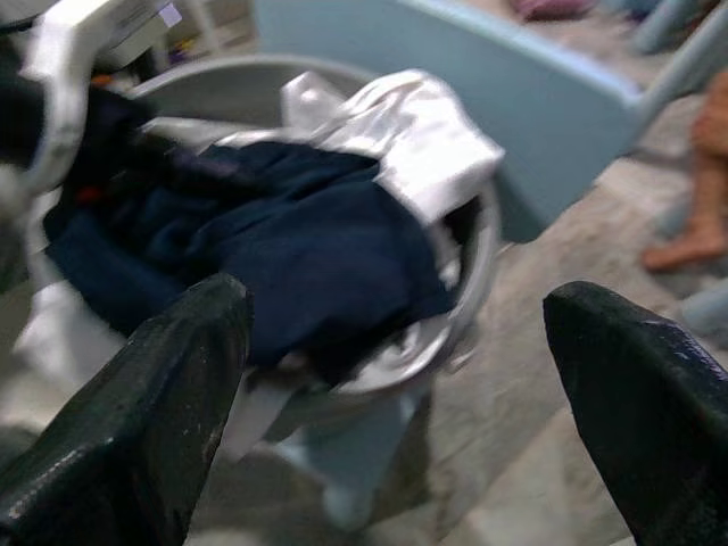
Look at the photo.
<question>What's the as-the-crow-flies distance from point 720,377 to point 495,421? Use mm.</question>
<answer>905 millimeters</answer>
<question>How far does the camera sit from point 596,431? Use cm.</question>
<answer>8.5 centimeters</answer>
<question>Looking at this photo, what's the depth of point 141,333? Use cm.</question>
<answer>7.1 centimeters</answer>
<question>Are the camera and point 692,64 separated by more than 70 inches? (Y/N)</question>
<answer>N</answer>
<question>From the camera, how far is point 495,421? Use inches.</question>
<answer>35.3 inches</answer>
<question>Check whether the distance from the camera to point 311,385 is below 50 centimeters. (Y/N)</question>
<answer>Y</answer>
